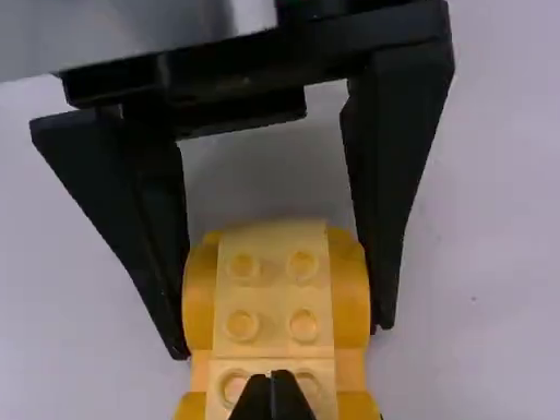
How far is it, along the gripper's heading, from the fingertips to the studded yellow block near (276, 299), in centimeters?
about 2.5 centimeters
